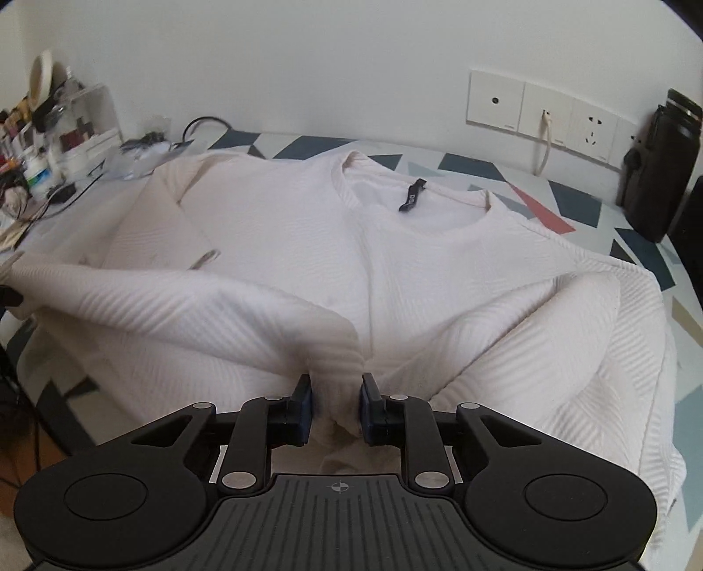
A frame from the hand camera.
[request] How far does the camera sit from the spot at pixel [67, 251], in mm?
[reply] about 410 millimeters
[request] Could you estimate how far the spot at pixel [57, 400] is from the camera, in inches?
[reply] about 9.1 inches
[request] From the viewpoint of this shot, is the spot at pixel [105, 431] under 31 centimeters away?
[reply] yes
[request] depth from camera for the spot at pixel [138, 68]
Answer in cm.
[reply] about 56.9 centimeters
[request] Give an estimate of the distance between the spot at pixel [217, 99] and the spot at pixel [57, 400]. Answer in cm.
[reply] about 65.1 centimeters
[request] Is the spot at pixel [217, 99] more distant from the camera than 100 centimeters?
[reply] no
